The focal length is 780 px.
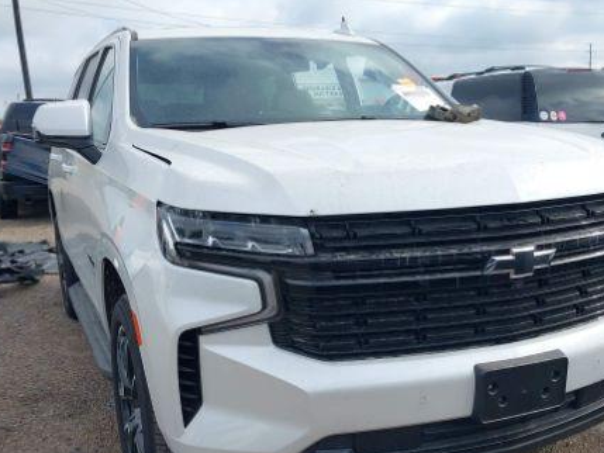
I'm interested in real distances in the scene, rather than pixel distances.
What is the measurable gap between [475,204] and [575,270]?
0.52 meters

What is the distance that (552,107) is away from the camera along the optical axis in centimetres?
941

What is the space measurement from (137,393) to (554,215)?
1558 millimetres

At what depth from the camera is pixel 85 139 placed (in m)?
3.62

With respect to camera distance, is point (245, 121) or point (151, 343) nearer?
point (151, 343)

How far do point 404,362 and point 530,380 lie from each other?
1.39ft

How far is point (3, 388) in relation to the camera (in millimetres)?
4530

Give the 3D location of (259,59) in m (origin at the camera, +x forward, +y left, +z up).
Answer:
(3.94, 0.21, 0.83)

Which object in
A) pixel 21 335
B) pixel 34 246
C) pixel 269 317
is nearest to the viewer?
pixel 269 317

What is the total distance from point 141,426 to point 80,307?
1.97 metres

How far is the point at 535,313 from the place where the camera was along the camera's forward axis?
8.26ft

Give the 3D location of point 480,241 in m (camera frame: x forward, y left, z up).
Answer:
(2.39, -0.55, -0.05)

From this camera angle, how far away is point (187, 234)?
2359mm

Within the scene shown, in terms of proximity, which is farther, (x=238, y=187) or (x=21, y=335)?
(x=21, y=335)

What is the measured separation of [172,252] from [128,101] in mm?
1353

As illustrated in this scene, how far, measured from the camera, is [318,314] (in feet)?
7.54

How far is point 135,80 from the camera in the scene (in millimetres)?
3649

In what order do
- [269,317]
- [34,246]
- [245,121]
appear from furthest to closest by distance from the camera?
[34,246]
[245,121]
[269,317]

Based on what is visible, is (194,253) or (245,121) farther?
(245,121)

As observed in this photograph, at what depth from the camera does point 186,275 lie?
2326 millimetres

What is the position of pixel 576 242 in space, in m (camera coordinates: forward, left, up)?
(2.57, -0.92, -0.05)

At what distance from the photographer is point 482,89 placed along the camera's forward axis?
10.2m

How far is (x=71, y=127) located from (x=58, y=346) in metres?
2.33
